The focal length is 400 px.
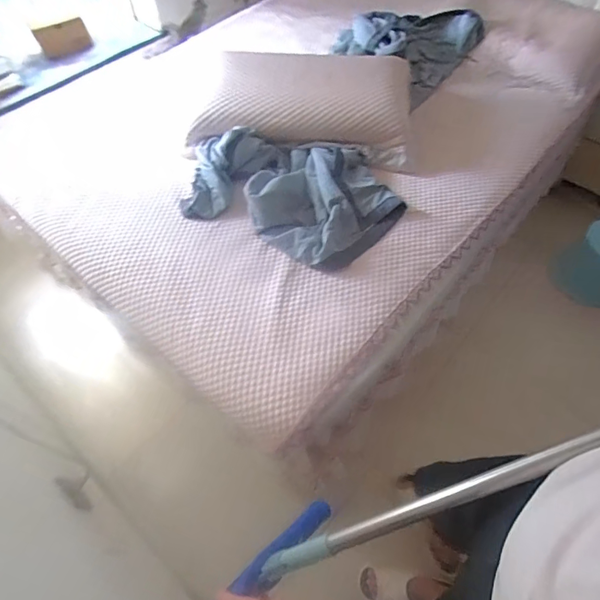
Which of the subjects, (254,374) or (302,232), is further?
(302,232)

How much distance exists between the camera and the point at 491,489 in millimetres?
426

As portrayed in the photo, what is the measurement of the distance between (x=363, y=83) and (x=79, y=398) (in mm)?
1425

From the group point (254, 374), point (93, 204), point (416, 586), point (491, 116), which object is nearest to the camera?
point (254, 374)

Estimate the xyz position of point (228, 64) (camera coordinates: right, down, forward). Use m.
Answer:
(-0.234, -0.767, 1.320)

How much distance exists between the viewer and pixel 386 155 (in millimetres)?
1250

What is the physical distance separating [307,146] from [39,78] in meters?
1.23

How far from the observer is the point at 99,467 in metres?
1.22

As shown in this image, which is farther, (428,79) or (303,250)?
(428,79)

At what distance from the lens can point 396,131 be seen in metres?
1.25

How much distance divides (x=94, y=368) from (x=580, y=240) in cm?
191.0

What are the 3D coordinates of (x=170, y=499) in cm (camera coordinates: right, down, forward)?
(-33.8, 52.0, 105.4)

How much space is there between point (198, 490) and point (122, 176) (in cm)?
108.5

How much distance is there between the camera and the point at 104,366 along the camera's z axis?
142.1 centimetres

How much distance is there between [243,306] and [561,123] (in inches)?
54.30

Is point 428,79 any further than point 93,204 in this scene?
Yes

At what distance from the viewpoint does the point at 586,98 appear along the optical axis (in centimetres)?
146.1

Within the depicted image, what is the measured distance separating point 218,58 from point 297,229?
0.73 meters

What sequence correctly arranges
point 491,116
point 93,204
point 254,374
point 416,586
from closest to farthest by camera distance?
point 254,374
point 416,586
point 93,204
point 491,116

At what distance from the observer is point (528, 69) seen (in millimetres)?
1555

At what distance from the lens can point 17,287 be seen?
149.1 centimetres

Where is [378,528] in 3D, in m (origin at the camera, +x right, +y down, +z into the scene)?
(0.092, 0.270, 0.478)

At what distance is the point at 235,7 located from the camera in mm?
2038
